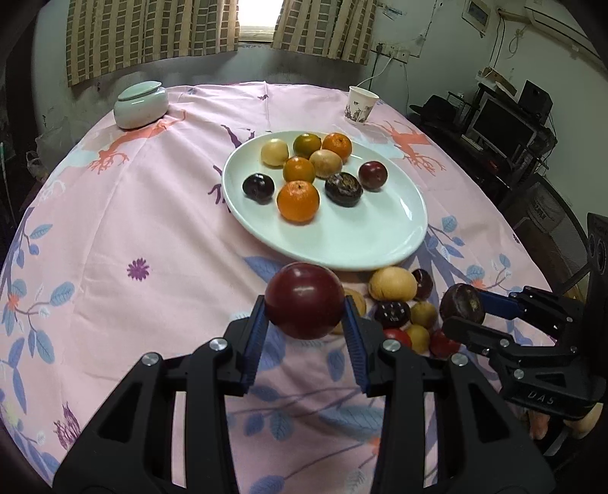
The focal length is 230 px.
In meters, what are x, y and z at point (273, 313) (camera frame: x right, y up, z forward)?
(-0.014, -0.034, 0.104)

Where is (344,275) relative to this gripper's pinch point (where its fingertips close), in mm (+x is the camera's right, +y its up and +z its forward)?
(41, 1, 97)

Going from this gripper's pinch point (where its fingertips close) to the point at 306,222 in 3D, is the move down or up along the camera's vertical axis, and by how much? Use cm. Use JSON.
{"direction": "up", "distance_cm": 5.5}

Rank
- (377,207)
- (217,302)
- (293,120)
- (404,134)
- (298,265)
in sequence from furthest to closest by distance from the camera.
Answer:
(404,134) → (293,120) → (377,207) → (217,302) → (298,265)

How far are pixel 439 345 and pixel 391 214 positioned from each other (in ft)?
0.583

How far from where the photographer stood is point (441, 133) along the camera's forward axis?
39.54 inches

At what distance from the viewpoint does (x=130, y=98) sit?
31.8 cm

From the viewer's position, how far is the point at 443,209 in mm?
329

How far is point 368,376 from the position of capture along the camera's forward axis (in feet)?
0.222

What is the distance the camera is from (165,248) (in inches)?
8.22

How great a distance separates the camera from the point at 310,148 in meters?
0.314

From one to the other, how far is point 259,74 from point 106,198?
3.388 ft

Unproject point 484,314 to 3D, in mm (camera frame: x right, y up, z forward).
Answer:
(138, -56, 133)

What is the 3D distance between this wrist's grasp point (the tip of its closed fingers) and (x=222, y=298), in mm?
93

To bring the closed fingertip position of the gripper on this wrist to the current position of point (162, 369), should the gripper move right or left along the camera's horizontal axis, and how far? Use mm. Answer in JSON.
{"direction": "left", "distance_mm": 50}

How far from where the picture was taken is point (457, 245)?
0.285 meters

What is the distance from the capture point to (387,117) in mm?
557

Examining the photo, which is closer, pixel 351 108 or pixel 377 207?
pixel 377 207

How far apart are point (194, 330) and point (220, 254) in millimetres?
78

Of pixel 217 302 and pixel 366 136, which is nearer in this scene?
pixel 217 302

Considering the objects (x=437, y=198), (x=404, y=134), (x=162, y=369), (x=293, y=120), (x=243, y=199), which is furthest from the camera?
(x=404, y=134)

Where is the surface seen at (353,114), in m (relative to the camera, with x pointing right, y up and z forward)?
(0.115, 0.292, 0.477)

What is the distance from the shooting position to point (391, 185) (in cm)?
32.5

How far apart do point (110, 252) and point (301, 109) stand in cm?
49.1

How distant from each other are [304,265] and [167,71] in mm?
1250

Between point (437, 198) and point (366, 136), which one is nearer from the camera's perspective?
point (437, 198)

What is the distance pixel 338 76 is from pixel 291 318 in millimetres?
1291
